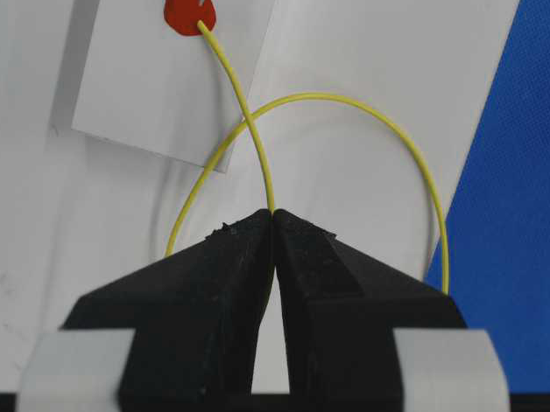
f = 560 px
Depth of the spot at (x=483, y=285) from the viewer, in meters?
0.237 meters
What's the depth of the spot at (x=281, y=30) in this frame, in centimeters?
19.6 centimeters
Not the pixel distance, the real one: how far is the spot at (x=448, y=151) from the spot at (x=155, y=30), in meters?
0.115 meters
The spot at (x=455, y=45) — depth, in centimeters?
20.3 centimeters
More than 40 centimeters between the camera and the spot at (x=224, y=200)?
no
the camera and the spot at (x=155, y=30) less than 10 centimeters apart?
no
